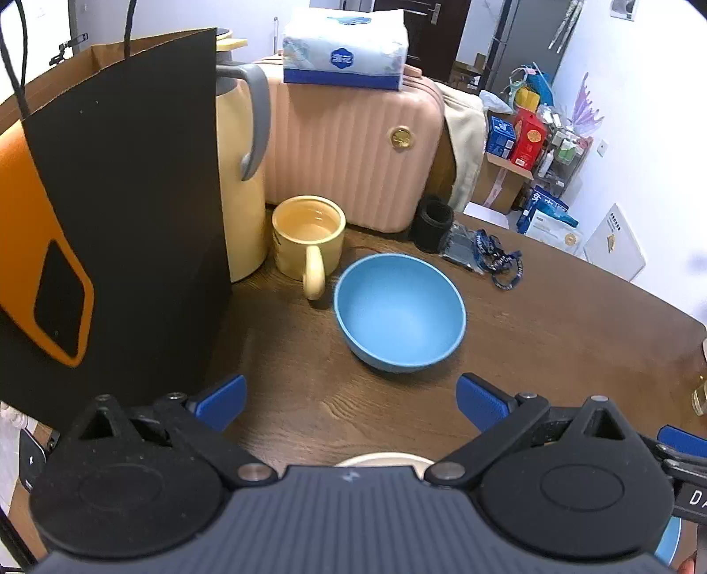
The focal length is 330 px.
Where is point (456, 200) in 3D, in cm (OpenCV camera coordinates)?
(24.7, -22.5, 74.2)

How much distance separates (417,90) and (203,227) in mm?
311

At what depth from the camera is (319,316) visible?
1.420 feet

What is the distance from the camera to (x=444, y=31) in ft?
10.65

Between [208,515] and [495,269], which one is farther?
[495,269]

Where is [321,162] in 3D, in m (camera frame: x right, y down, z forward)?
(-0.045, -0.189, 0.446)

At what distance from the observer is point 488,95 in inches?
70.02

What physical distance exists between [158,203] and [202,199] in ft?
0.24

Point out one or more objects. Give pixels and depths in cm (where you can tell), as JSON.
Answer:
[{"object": "tissue pack", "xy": [344, 53], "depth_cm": 30.1}, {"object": "bench", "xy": [552, 336], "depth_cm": 46.4}, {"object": "yellow mug", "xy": [308, 241]}, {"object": "cream plate", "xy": [383, 459]}]

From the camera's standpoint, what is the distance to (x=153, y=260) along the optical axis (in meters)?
0.20

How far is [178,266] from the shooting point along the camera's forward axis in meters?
0.25

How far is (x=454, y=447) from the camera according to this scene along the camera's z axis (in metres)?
0.35

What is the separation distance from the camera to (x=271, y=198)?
0.52 m

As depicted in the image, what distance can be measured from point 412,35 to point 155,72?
479.3 centimetres

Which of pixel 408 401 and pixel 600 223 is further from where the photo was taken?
pixel 600 223

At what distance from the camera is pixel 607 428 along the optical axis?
2.92 inches

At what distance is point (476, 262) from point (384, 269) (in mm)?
196

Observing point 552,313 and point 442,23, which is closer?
point 552,313
